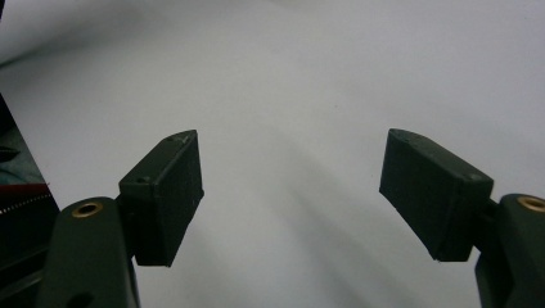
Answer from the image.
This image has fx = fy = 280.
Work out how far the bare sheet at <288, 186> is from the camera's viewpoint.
17.5 centimeters, roughly.
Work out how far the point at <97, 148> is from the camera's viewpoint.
22.4 centimeters, roughly.
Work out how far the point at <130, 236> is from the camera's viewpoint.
7.2 centimeters, roughly.
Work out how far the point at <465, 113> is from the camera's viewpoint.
17.7 centimeters, roughly.
